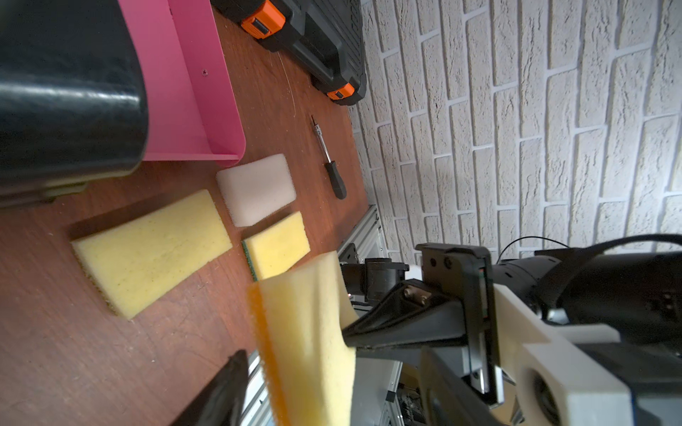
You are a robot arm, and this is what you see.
### In the camera's view, should the gripper head left or right to get from the yellow sponge at x=138, y=258 to the white sponge at x=256, y=185?
right

### A helper must lay a rope straight from the camera to one object. Which requires the shortest rope, the yellow sponge at x=138, y=258 or the white sponge at x=256, y=185?
the yellow sponge

### If the yellow sponge at x=138, y=258 gets towed away from the middle of the image, which side goes last, left or right?
right

